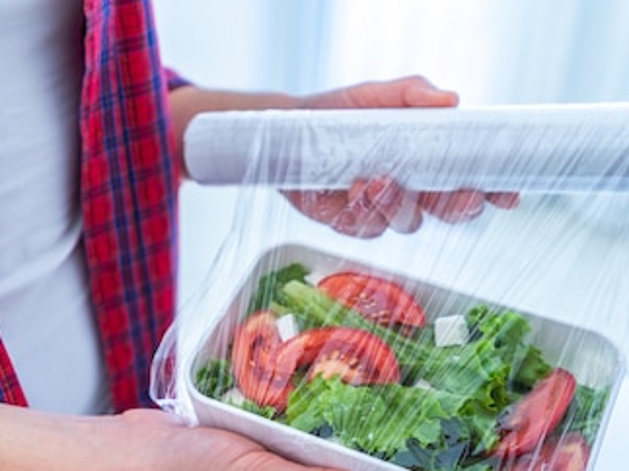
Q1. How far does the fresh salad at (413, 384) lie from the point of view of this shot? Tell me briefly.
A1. Estimated at 65.8 centimeters.

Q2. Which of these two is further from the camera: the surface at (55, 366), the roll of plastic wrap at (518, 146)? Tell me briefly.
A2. The farther one is the surface at (55, 366).

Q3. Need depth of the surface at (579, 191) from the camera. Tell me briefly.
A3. 66.5 centimeters or so.

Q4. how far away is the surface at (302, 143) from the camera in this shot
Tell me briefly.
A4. It's about 70.3 centimeters away.

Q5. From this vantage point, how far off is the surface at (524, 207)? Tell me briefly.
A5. The camera is 68.8 centimeters from the surface at (524, 207).

